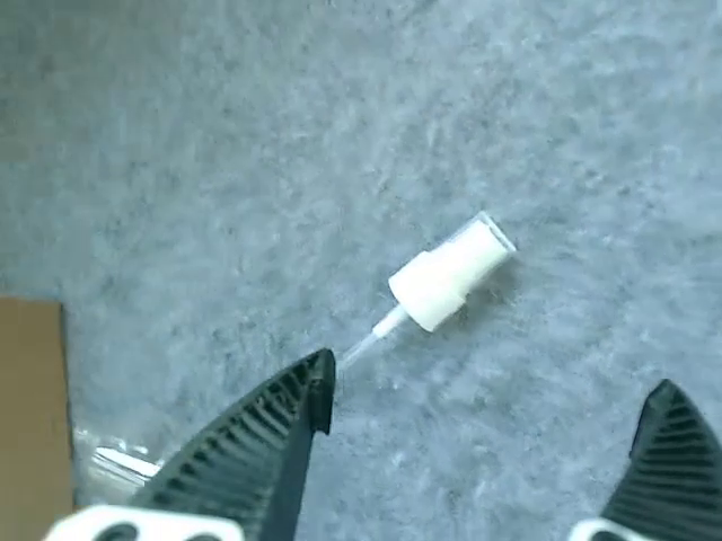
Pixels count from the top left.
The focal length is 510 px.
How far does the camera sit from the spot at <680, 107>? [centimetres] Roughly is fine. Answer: 16 cm
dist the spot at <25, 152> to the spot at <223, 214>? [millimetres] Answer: 156 mm
